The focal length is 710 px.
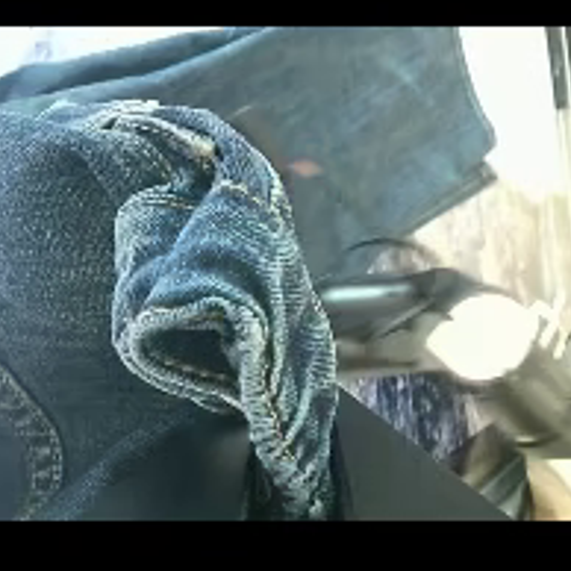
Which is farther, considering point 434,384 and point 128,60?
point 434,384

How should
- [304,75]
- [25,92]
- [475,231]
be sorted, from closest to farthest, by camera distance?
[25,92] → [304,75] → [475,231]

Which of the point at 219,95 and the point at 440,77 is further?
the point at 440,77

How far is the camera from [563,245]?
111.2cm

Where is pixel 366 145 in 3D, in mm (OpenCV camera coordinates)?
(82, -142, 719)

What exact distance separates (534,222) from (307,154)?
525 mm

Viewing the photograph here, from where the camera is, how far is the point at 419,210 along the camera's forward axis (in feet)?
2.603

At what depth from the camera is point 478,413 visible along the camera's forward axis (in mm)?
895

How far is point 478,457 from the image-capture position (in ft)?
2.863

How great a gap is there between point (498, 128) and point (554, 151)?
0.187m

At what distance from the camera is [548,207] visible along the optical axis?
1088 millimetres

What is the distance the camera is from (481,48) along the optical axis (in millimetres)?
978

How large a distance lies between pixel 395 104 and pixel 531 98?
1.378 feet

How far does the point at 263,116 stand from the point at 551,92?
70.2cm

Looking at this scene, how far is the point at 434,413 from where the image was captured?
0.828 m

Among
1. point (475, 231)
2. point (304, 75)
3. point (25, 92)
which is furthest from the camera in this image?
point (475, 231)

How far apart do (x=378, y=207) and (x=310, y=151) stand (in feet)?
0.380

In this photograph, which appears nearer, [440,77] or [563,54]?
[440,77]

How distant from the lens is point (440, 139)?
0.824 m

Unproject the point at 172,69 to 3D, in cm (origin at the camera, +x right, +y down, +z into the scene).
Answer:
(-8.9, -17.0, 55.2)

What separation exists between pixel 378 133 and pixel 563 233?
52.0cm

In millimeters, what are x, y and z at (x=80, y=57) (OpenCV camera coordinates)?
(-146, -163, 503)

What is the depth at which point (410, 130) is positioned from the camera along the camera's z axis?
77.6 cm
